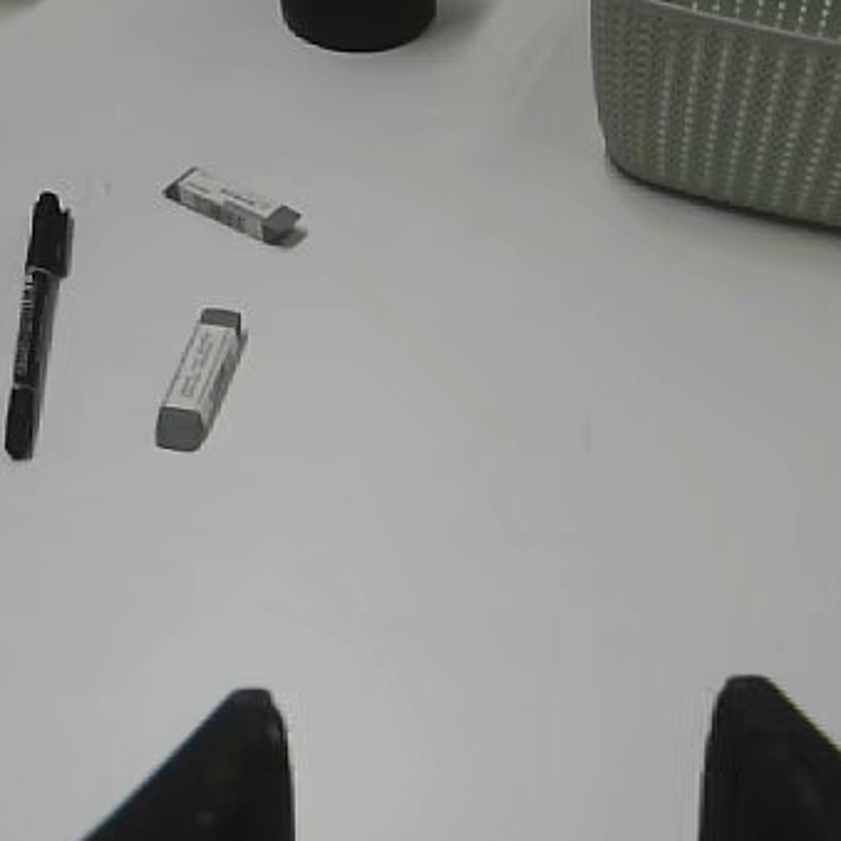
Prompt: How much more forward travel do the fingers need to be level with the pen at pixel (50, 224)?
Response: Estimated 39.7 cm.

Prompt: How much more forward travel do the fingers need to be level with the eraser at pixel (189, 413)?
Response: Estimated 30.8 cm.

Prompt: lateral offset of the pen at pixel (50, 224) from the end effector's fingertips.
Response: I'd say 17.2 cm left.

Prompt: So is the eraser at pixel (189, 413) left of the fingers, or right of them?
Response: Easy: left.

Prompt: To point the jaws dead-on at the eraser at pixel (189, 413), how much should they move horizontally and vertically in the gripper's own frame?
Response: You'd move 10.4 cm left and 6.7 cm down.

